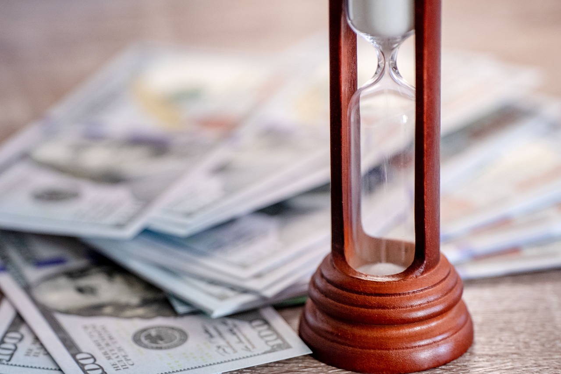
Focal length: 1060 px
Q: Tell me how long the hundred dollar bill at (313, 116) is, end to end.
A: 149 millimeters
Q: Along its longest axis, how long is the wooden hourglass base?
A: 40 millimeters
